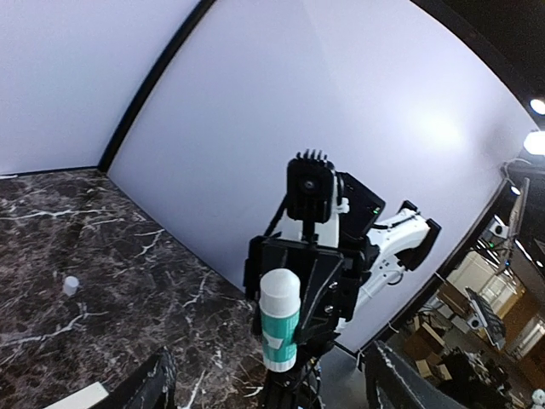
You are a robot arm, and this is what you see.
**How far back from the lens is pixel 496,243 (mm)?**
Pixel 496,243 sits about 638 mm away.

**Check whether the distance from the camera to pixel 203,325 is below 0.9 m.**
yes

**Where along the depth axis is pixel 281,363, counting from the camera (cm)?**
Depth: 17.6 cm.

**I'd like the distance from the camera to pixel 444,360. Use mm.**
I'd estimate 2789 mm.

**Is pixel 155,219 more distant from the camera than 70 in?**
no

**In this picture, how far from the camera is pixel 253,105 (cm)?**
The camera is 75.1 cm from pixel 253,105.

